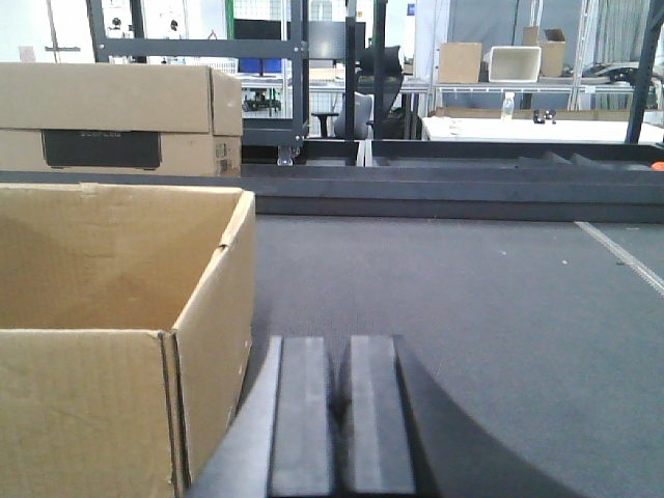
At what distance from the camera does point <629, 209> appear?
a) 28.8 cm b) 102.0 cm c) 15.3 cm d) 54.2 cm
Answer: b
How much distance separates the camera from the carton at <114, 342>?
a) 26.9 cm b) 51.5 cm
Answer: a
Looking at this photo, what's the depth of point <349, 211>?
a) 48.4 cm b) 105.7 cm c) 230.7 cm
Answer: b
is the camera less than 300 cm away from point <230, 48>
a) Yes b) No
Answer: a
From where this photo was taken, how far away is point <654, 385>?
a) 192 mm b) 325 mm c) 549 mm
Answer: c
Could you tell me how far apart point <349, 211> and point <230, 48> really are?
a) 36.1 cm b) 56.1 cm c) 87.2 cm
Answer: c
